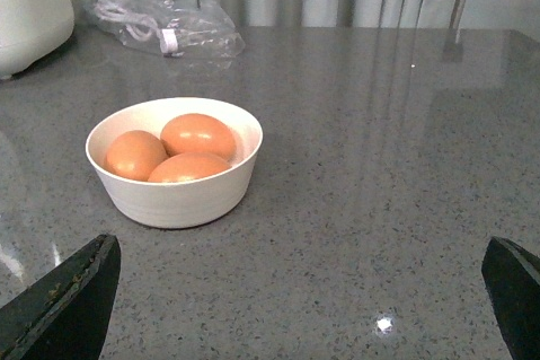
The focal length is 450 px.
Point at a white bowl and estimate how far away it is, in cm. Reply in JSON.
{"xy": [185, 204], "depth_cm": 27.4}
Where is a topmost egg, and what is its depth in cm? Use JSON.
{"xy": [191, 132], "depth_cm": 33.0}
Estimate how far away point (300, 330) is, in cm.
22.9
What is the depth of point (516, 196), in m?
0.328
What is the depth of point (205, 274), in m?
0.261
